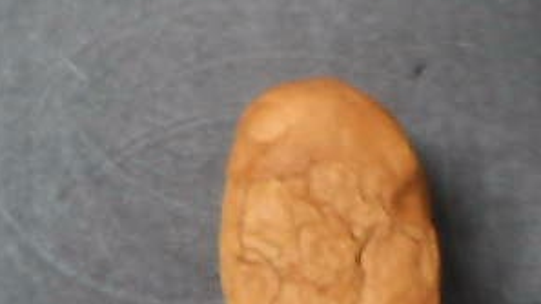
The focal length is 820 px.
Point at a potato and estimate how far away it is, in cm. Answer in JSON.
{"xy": [326, 232], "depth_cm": 18.1}
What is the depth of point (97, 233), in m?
0.230
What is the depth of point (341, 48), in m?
0.244
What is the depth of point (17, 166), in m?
0.236
